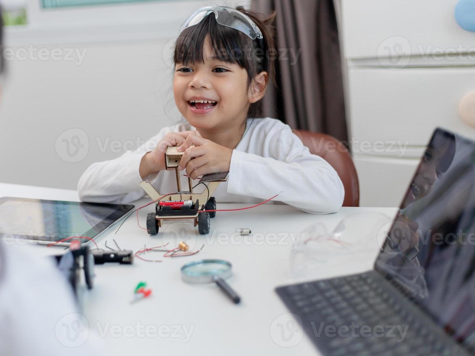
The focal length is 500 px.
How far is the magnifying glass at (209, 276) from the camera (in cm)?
74.7
